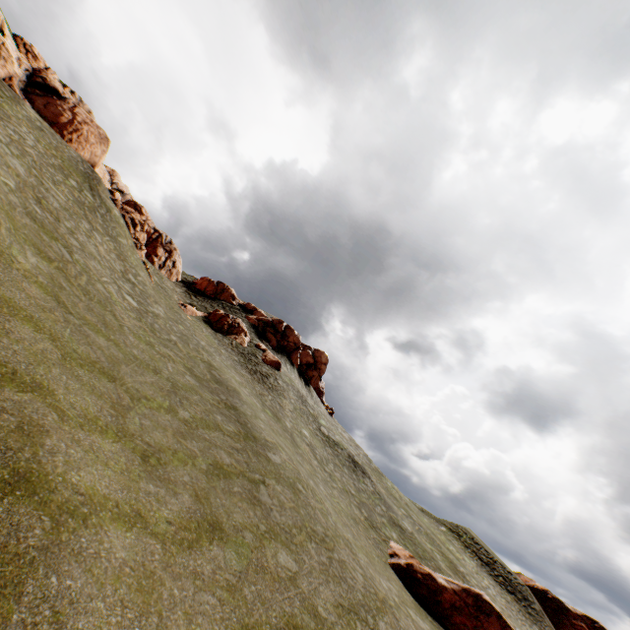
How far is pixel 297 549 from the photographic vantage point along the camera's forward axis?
1277 centimetres

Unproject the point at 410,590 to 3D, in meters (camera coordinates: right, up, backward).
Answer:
(6.66, -19.08, -21.84)

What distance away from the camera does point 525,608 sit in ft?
143

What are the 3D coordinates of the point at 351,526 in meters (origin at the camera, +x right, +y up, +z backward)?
(2.57, -14.69, -21.92)

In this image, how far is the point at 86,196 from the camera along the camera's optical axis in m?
28.0

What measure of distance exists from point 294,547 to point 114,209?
35856mm

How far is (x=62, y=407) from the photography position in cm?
893

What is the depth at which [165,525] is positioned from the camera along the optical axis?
29.2 ft

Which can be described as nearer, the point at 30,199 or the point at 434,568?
the point at 30,199

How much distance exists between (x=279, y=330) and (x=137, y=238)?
23.8 m

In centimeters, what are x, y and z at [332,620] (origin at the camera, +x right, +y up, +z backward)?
(59, -1045, -1077)

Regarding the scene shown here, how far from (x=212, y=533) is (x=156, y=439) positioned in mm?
3963

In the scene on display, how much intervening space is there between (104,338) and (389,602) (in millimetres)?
18585

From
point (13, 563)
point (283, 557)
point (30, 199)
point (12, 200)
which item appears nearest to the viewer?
point (13, 563)

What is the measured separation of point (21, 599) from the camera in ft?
16.4

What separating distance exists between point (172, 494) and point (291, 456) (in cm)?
1272

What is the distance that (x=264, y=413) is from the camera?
26500 millimetres

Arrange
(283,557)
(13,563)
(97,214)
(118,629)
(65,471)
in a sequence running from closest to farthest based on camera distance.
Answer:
(13,563)
(118,629)
(65,471)
(283,557)
(97,214)

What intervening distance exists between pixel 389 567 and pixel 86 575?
2249 cm

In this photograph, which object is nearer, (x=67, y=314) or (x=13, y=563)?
(x=13, y=563)

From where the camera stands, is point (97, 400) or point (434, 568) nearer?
point (97, 400)

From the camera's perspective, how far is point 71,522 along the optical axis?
6.51 meters

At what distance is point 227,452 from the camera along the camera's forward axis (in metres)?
15.5
